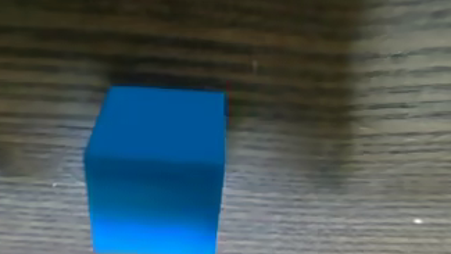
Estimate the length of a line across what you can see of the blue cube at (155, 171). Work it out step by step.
True size ≈ 2.5 cm
Edges: (84, 168), (224, 175)
Apparent size = √((224 - 84)² + (175 - 168)²) = 140 px
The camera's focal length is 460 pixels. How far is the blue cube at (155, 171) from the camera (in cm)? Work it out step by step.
Distance from the camera = focal length · true size / apparent size = 460 · 2.5 / 140 = 8.2 cm
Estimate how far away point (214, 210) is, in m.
0.086
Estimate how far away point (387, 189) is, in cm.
11.6
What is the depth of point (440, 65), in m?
0.095
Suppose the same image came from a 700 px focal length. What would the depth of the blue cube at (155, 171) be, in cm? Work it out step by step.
Distance from the camera = focal length · true size / apparent size = 700 · 2.5 / 140 = 12.5 cm
